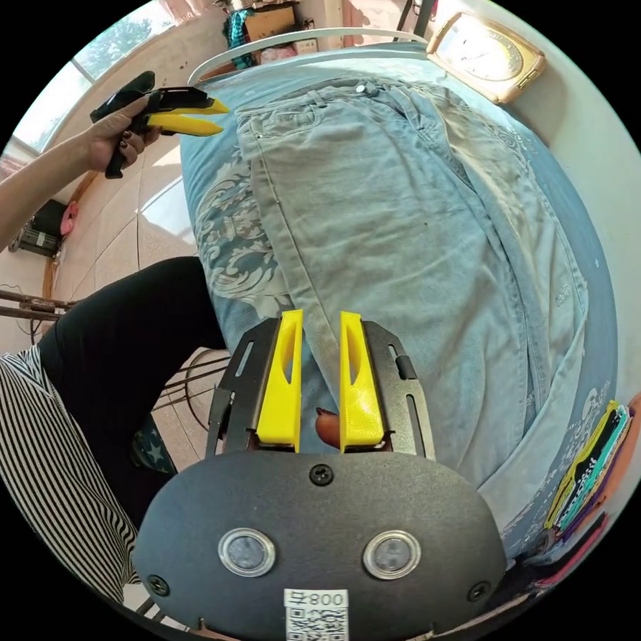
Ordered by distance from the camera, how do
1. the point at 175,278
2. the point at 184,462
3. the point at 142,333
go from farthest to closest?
the point at 184,462 → the point at 175,278 → the point at 142,333

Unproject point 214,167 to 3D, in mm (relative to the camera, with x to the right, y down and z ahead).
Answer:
(-226, -323, 315)

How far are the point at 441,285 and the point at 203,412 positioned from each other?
4.255ft

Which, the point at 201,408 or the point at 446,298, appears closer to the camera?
the point at 446,298

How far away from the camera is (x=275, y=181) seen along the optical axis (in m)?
0.30

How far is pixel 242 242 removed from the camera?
0.950ft

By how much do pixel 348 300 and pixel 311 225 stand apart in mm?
126

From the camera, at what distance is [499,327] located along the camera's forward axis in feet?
0.83

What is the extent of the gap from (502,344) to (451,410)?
0.14m

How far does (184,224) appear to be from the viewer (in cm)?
108.4

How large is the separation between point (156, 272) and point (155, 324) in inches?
3.81

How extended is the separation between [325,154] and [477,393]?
491mm

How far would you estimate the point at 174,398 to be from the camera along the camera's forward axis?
1.01 metres

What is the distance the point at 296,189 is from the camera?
0.29m

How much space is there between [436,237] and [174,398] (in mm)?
1470

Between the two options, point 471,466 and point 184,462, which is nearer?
point 471,466

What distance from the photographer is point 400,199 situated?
27.7 cm

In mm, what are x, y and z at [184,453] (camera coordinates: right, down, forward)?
(-893, 866, 958)

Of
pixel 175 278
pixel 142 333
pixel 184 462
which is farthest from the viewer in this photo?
pixel 184 462

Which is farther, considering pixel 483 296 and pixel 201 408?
pixel 201 408

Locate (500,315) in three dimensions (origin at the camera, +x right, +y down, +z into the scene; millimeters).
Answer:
(302, -8, 254)

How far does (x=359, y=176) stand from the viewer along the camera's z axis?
0.28m

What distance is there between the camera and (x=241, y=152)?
12.34 inches
